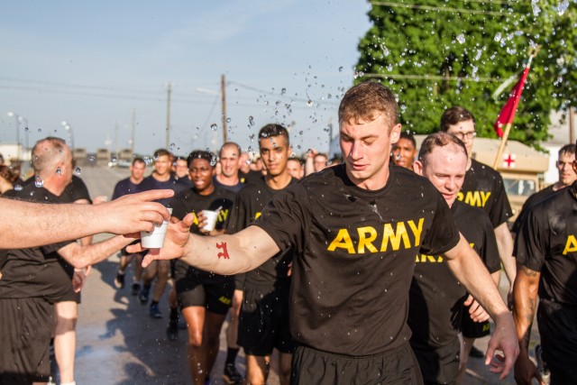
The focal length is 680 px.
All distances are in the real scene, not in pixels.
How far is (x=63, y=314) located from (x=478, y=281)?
13.1ft

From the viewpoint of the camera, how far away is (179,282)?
7016 mm

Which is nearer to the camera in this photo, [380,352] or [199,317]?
[380,352]

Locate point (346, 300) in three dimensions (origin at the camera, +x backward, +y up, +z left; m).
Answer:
(-3.53, -0.56, -0.30)

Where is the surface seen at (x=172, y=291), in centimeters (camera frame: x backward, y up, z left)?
(-895, -131, 153)

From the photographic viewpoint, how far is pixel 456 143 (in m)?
4.98

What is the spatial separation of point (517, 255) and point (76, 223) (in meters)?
3.27

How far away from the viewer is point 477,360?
25.8ft

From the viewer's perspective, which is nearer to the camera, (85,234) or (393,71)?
(85,234)

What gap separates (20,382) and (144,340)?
3.64 metres

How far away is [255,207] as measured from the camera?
20.6 feet

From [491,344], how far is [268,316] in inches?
102

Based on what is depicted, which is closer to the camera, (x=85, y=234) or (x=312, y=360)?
(x=85, y=234)

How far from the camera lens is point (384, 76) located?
27.8 metres

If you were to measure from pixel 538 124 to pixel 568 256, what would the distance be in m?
32.7

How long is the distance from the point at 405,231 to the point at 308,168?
425 inches

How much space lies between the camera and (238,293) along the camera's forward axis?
6.69 meters

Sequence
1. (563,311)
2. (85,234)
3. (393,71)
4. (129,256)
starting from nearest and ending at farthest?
(85,234) → (563,311) → (129,256) → (393,71)

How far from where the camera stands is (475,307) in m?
5.01

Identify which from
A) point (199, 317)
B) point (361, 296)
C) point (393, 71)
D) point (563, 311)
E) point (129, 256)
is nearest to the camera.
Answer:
point (361, 296)

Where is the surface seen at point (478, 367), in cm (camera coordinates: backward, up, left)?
(-757, -195, -212)

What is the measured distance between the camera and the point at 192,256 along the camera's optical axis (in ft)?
10.1

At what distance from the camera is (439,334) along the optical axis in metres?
5.00
